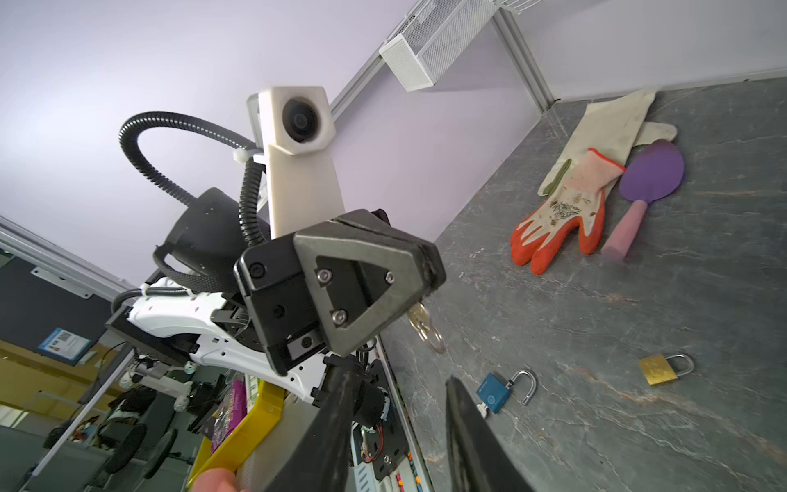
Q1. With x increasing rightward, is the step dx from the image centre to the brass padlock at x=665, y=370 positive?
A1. yes

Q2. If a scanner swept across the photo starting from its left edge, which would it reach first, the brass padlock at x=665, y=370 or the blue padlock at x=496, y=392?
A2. the blue padlock

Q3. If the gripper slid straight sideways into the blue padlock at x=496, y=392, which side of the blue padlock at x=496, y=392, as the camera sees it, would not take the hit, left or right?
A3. right

